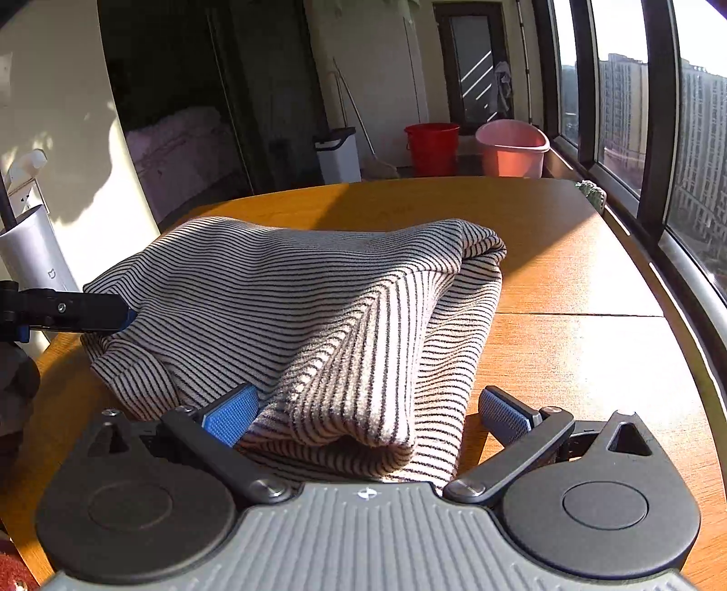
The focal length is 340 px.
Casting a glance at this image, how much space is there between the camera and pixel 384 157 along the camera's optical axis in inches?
86.09

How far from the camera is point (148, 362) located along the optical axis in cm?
17.0

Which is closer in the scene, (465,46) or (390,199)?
(390,199)

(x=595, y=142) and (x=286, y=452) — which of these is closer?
(x=286, y=452)

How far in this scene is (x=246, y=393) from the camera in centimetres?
12.6

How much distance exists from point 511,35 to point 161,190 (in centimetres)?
231.8

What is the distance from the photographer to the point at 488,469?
0.064 meters

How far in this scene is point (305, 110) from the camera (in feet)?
6.722

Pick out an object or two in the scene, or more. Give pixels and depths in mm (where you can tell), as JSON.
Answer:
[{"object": "wooden table", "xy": [568, 328], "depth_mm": 188}, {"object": "black-and-white striped garment", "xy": [291, 296]}, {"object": "red bucket", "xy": [432, 148], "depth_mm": 1828}, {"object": "white bin", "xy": [339, 155], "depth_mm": 1759}, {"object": "pink tub", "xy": [511, 148], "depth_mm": 1457}]

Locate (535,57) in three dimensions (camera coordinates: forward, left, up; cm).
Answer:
(153.6, -105.7, 161.8)

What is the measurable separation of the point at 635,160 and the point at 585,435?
4.655ft

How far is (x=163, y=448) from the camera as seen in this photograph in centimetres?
7.6

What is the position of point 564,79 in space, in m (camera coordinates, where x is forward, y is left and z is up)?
(1.468, -1.191, 1.409)

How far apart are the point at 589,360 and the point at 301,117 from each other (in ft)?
7.943

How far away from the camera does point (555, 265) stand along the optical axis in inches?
9.41

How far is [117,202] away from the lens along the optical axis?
0.689 meters

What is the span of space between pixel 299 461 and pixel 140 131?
186.8cm

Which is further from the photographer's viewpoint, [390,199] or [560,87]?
[560,87]
